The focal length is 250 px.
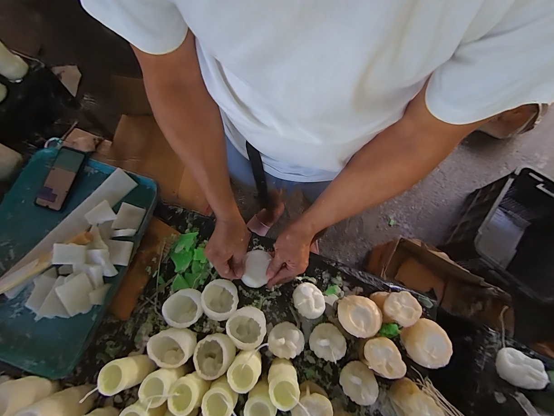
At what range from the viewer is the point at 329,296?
567mm

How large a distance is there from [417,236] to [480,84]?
1313 mm

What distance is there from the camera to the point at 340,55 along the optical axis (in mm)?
189

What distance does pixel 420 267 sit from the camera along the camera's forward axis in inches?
43.16

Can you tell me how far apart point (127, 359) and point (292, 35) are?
1.906ft

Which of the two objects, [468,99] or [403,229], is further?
[403,229]

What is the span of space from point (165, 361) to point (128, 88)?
3.407 feet

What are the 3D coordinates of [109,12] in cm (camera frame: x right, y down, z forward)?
(-17.2, -20.1, 26.0)

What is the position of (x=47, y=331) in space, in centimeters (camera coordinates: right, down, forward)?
(-50.2, 27.1, 55.5)

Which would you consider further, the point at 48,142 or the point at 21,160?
the point at 48,142

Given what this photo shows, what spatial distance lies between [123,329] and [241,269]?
0.31 m

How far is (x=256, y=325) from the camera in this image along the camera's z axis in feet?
1.77

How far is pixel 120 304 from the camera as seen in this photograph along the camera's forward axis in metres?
0.57

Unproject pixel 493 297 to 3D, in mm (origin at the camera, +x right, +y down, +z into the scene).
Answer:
(890, 368, 1041)

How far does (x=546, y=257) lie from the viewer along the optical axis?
3.842 feet

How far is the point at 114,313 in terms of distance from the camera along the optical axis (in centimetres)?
56.4

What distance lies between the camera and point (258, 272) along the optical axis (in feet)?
1.70

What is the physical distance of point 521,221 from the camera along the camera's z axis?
1408mm

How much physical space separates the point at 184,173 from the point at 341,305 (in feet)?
2.36

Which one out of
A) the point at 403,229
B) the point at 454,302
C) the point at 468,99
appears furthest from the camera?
the point at 403,229

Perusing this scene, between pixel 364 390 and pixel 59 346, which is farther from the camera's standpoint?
pixel 59 346

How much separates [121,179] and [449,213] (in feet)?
5.17

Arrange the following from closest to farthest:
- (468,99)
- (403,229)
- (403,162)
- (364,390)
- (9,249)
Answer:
(468,99) → (403,162) → (364,390) → (9,249) → (403,229)
